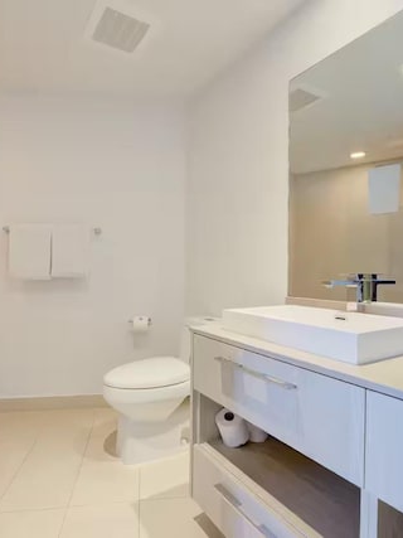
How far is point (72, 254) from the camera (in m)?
2.438
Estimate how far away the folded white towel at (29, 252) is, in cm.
237.5
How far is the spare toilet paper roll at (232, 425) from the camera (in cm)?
133.2
